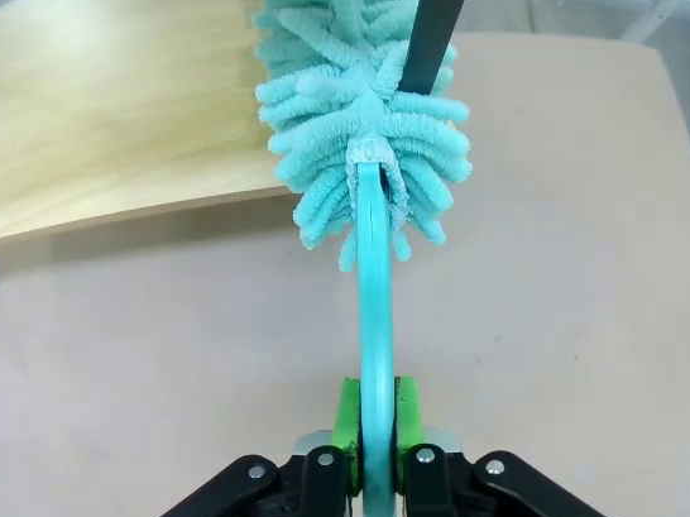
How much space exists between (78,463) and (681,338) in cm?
62.0

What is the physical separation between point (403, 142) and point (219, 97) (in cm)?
14.8

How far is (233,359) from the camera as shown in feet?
1.222

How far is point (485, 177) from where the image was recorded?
400 mm

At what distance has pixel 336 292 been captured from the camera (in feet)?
1.256

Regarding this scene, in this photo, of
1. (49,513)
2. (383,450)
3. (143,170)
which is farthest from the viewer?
(49,513)

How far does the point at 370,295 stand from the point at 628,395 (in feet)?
1.274

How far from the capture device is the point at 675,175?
16.06 inches

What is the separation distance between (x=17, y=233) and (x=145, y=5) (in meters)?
0.165

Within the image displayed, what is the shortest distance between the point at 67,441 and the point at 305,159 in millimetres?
394

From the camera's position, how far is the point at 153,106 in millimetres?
236

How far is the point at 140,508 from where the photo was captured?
1.144 feet

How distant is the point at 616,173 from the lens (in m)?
0.405

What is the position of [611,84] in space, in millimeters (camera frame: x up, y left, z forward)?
(196, -294, 422)

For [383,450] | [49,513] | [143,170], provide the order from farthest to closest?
[49,513]
[143,170]
[383,450]

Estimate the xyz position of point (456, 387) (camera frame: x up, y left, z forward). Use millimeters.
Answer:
(-110, -96, 373)

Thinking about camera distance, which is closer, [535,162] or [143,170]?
[143,170]

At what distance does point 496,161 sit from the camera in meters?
0.403

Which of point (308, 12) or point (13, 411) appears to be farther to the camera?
point (13, 411)

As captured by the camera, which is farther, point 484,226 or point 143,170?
point 484,226

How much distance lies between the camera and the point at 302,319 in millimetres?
379

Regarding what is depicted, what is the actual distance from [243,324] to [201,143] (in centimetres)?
18.7

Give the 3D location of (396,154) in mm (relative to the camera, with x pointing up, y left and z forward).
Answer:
(31, -15, 134)
